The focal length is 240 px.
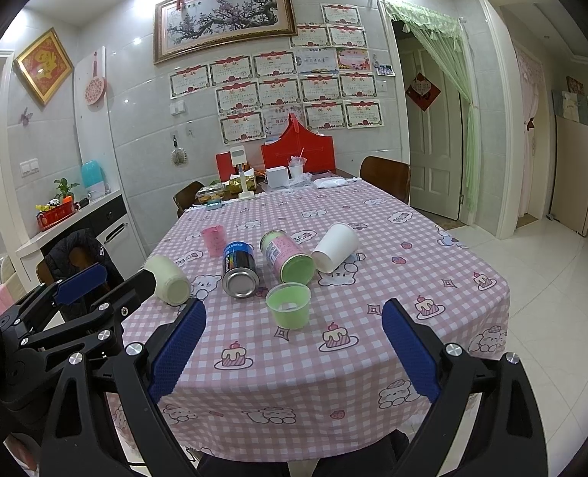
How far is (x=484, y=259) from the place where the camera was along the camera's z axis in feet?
4.730

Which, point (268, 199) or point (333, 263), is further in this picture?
point (268, 199)

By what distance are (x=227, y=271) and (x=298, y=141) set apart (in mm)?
1058

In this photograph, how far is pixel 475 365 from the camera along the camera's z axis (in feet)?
0.188

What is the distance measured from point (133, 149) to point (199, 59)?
0.753m

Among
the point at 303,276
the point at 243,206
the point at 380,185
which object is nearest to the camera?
the point at 303,276

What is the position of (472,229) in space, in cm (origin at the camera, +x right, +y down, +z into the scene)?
(179.0, -8.8, 187.6)

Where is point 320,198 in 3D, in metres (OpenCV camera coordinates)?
(0.099, -0.147, 0.864)

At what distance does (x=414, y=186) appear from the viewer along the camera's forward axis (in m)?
2.416

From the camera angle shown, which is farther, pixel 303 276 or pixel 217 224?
pixel 217 224

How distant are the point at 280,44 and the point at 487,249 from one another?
88.97 inches

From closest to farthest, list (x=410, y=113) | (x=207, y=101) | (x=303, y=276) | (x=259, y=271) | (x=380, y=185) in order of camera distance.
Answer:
(x=303, y=276) → (x=259, y=271) → (x=380, y=185) → (x=207, y=101) → (x=410, y=113)

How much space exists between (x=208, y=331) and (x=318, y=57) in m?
1.627

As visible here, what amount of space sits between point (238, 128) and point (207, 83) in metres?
0.383

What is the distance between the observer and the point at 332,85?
130.9 centimetres

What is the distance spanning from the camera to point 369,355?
26.6 cm

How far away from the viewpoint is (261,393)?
0.250m

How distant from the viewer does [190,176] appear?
56.41 inches

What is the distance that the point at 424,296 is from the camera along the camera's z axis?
33.9cm

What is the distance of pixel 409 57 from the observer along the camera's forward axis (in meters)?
1.706

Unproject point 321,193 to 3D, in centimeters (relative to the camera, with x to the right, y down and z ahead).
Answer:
(11.0, -18.1, 93.3)

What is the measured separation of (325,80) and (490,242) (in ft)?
6.457

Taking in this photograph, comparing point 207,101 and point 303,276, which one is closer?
point 303,276
